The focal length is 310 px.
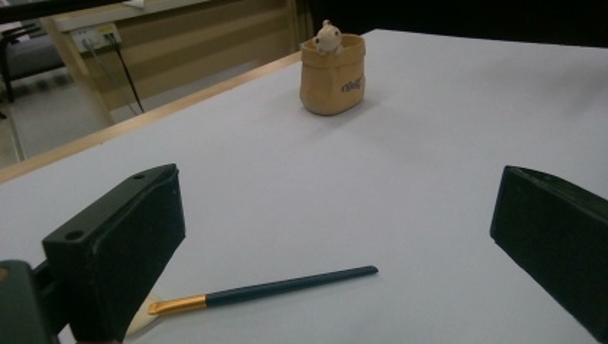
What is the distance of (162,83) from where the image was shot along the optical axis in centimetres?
156.4

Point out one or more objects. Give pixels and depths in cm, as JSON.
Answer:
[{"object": "brush", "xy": [273, 287], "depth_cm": 19.9}]

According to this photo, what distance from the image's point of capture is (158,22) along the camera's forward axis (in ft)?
4.72

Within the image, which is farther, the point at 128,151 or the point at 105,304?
the point at 128,151

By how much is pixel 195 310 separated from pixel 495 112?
363mm

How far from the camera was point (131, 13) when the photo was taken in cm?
134.9

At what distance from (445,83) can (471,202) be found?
0.24 meters

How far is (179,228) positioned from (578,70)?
0.54m

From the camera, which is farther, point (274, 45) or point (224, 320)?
point (274, 45)

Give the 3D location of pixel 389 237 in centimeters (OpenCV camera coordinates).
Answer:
(6.3, 4.8, 22.8)

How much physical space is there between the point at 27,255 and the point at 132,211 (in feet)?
0.90

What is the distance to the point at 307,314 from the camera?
0.19 meters

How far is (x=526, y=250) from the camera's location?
0.266 ft

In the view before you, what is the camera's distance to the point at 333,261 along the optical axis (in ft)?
0.71

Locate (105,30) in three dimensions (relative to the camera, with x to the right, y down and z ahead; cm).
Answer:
(-84.3, -60.1, 131.1)

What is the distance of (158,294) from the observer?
0.691ft

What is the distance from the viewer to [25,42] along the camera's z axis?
268.5 centimetres

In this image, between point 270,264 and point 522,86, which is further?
point 522,86
